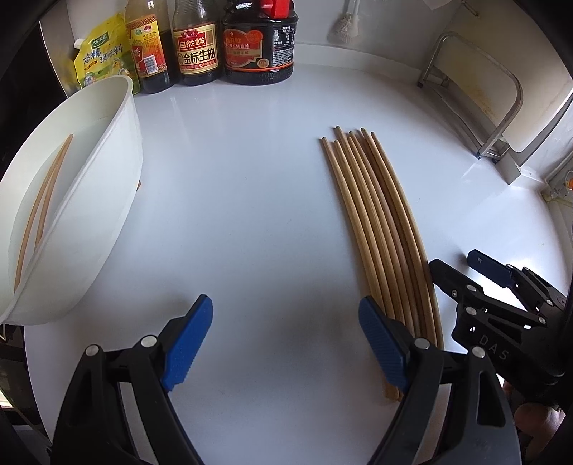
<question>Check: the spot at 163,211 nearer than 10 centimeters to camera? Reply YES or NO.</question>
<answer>NO.</answer>
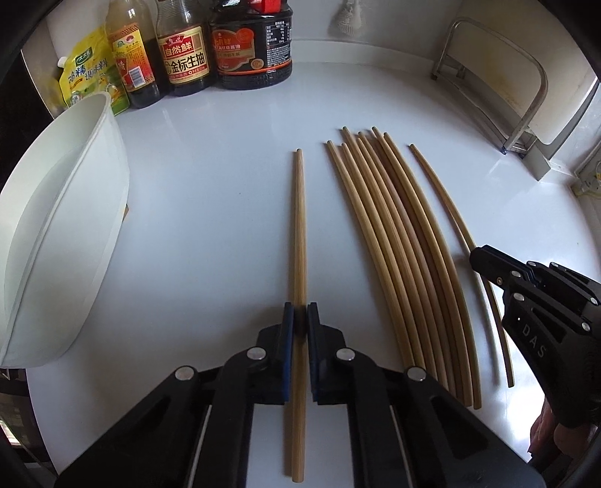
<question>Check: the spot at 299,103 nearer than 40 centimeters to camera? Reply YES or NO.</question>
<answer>YES.</answer>
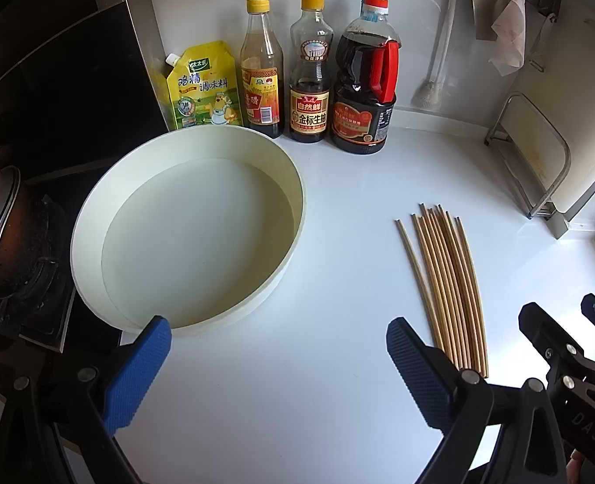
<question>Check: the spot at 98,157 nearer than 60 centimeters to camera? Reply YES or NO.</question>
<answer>YES.</answer>
